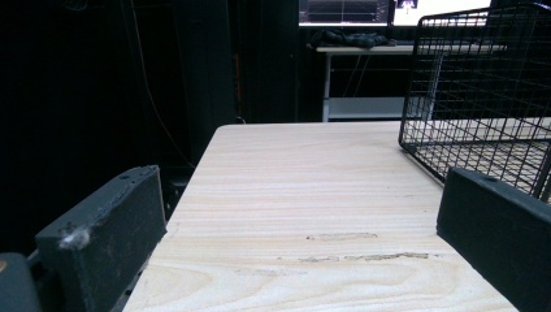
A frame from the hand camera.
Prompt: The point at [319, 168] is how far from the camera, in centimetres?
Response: Approximately 33.9 centimetres.

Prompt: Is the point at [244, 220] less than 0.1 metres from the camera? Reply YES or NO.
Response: NO.

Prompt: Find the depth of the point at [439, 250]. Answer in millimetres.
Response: Approximately 210 millimetres.

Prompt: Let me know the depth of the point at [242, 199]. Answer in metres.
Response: Approximately 0.278 metres.

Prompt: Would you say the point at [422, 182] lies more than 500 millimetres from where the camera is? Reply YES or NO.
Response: NO.

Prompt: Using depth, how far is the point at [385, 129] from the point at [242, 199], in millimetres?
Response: Approximately 309 millimetres.

